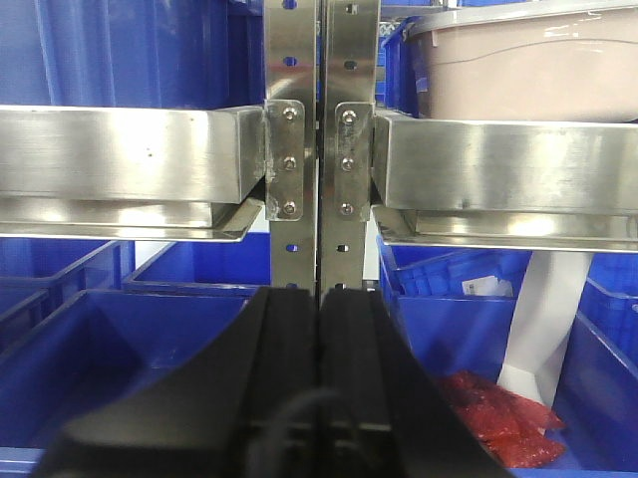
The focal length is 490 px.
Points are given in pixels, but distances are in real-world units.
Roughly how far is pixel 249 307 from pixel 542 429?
0.913 meters

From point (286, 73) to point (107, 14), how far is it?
0.528ft

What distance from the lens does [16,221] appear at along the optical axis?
38.3 cm

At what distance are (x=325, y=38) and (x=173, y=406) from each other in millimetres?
449

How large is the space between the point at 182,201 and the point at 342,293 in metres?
0.284

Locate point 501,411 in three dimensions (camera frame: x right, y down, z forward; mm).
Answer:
(353, 350, 882)

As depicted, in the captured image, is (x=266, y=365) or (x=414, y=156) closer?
(x=266, y=365)

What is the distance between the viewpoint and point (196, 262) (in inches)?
50.26

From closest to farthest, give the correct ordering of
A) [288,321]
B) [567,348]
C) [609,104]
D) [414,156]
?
[288,321] → [414,156] → [609,104] → [567,348]

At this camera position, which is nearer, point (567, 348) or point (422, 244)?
point (422, 244)

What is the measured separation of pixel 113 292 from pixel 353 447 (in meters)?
0.937

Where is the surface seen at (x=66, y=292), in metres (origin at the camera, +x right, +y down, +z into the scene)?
(-0.440, 0.140, 0.912)

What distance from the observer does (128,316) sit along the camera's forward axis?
36.44 inches

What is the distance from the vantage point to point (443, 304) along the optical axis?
924 millimetres

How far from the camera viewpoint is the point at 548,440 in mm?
814

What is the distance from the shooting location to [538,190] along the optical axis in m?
0.378

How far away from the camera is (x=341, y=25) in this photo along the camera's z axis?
46.0 centimetres

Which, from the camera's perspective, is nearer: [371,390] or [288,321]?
[371,390]

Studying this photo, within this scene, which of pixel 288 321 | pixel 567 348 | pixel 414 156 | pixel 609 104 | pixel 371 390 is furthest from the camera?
pixel 567 348

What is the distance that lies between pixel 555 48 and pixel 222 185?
17.90 inches

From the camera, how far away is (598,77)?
1.996 feet

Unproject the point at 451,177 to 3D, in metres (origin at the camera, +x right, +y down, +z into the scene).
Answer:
(0.111, -0.030, 0.371)

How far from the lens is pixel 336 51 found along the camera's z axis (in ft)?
1.538
